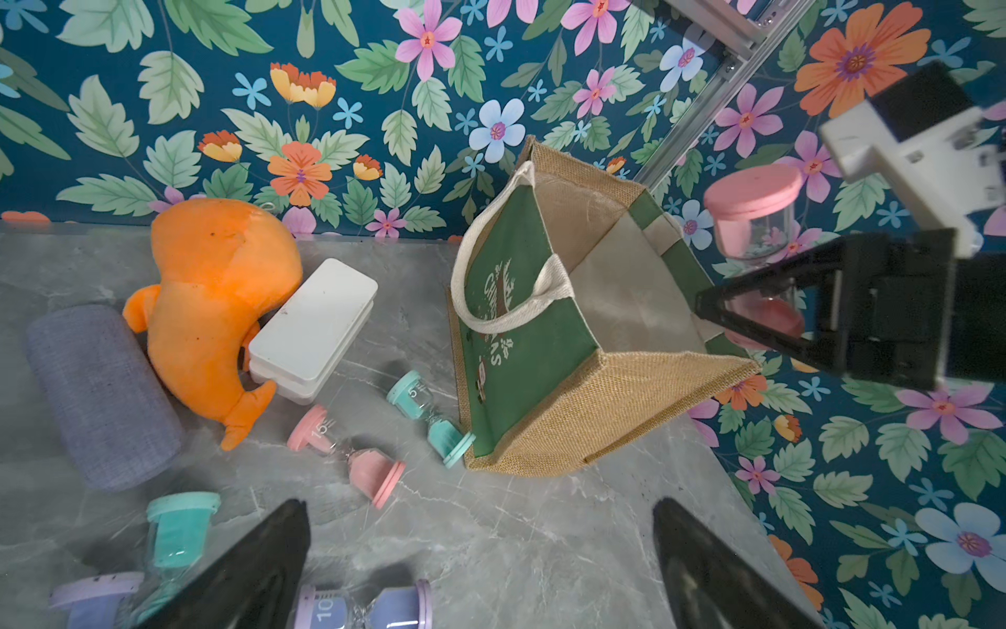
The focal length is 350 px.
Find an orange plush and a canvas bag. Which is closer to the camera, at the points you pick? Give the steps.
Orange plush: pixel (225, 250), depth ≈ 31.7 cm
Canvas bag: pixel (588, 357), depth ≈ 24.7 cm
Depths: 24.7 < 31.7
Answer: canvas bag
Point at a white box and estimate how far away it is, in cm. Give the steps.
Location: (298, 348)
Edge pixels: (275, 381), (350, 267)
Size in pixels = √((350 − 275)² + (381 − 267)²) = 136 px
Actual size ≈ 13.6 cm
Depth = focal length × actual size / size in pixels = 350 × 13.6 / 136 = 35.0 cm
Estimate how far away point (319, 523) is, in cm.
31.2
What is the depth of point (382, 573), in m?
0.312
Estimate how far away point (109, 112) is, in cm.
32.2
